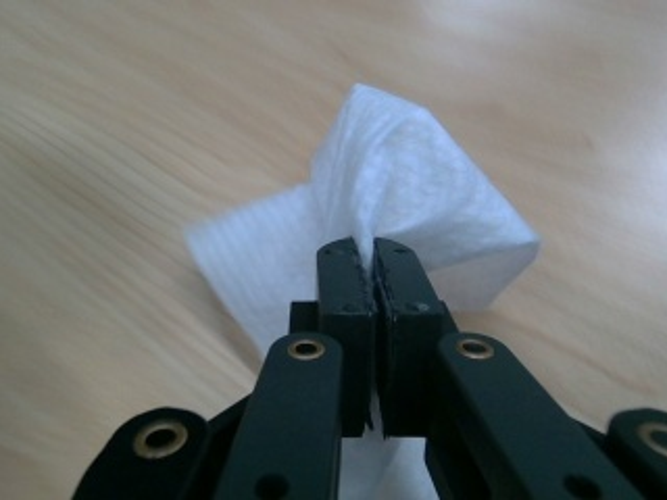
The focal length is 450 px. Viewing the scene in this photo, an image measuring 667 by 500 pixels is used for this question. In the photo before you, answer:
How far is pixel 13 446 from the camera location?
0.127 metres

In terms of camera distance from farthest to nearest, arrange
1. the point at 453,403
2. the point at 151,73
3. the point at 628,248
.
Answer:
the point at 151,73 > the point at 628,248 > the point at 453,403

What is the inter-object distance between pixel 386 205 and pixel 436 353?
6.1cm

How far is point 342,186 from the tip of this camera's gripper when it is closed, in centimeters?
4.0

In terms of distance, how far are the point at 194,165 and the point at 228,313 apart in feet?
0.255

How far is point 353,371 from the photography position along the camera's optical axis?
0.078 m

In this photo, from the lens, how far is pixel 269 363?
0.219 ft

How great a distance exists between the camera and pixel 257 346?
0.461 ft

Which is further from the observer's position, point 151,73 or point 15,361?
point 151,73

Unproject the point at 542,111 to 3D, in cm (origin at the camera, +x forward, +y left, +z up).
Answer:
(20.5, -9.4, 6.2)

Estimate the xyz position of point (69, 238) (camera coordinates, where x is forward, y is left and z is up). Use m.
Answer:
(0.172, 0.102, 0.004)

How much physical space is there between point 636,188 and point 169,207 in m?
0.182

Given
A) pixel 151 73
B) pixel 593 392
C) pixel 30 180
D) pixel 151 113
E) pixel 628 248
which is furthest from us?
pixel 151 73

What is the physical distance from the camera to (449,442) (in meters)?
0.069

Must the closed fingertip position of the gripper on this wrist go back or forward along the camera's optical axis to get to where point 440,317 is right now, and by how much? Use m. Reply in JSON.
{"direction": "back", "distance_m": 0.038}

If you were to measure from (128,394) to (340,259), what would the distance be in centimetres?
8.5

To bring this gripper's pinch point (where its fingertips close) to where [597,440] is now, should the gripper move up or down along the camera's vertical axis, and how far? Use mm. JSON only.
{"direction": "down", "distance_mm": 19}

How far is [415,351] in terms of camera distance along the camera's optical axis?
7.5 cm

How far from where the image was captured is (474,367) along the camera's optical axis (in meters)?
0.066

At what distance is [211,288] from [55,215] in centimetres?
7.9

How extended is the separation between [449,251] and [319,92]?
129 millimetres

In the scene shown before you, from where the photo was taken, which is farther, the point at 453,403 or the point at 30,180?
the point at 30,180

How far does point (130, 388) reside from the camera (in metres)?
0.136

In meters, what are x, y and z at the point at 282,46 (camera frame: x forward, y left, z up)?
(0.248, 0.028, 0.112)

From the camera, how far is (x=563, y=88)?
21.5 centimetres

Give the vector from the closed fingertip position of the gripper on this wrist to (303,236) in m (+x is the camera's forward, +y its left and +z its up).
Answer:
(0.052, 0.017, 0.011)

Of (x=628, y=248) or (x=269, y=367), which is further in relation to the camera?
(x=628, y=248)
